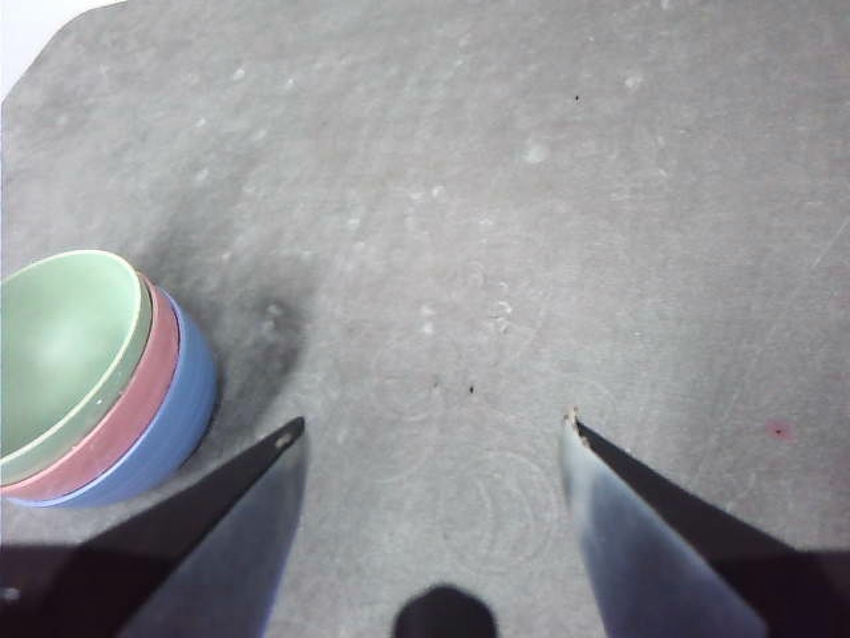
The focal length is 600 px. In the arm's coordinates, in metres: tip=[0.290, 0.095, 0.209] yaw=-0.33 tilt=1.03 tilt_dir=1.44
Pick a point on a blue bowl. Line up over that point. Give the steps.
Blue bowl: pixel (175, 431)
Where the gripper would land: (560, 603)
Offset right in the picture ≈ -0.202 m
Offset up in the picture ≈ 0.092 m
Picture right, in the arm's axes = (cos(yaw), sin(yaw)) = (cos(-0.33), sin(-0.33)) = (0.946, -0.324)
Picture up, in the arm's axes = (-sin(yaw), cos(yaw)) = (0.324, 0.946)
Move = offset right × picture right + offset up × picture up = -0.202 × (0.946, -0.324) + 0.092 × (0.324, 0.946) = (-0.161, 0.152) m
Goal = tip + move = (0.290, 0.095) + (-0.161, 0.152) = (0.129, 0.247) m
Length of the move = √((-0.161)² + 0.152²) = 0.221 m
Already lined up (within 0.02 m)? 0.221 ≥ 0.02, so no
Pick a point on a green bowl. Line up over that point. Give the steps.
Green bowl: pixel (75, 311)
Where the gripper would land: (560, 603)
Offset right in the picture ≈ -0.285 m
Offset up in the picture ≈ 0.176 m
Picture right, in the arm's axes = (cos(yaw), sin(yaw)) = (cos(-0.33), sin(-0.33)) = (0.946, -0.324)
Picture up, in the arm's axes = (-sin(yaw), cos(yaw)) = (0.324, 0.946)
Move = offset right × picture right + offset up × picture up = -0.285 × (0.946, -0.324) + 0.176 × (0.324, 0.946) = (-0.213, 0.259) m
Goal = tip + move = (0.290, 0.095) + (-0.213, 0.259) = (0.077, 0.354) m
Length of the move = √((-0.213)² + 0.259²) = 0.335 m
Already lined up (within 0.02 m)? 0.335 ≥ 0.02, so no
